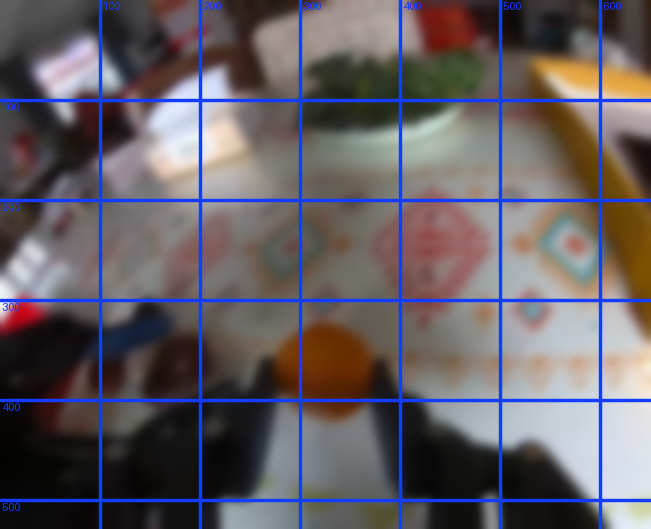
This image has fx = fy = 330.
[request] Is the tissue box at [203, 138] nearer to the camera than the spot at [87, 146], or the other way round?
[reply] The tissue box at [203, 138].
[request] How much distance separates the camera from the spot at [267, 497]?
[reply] Around 0.119 m.
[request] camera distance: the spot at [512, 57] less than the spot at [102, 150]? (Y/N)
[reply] Y.
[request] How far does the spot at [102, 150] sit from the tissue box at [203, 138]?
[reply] Around 3.497 m.
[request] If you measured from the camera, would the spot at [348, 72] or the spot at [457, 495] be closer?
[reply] The spot at [457, 495].
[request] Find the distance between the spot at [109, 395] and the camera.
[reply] Around 0.175 m.
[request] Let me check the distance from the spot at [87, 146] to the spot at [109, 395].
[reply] Around 3.776 m.
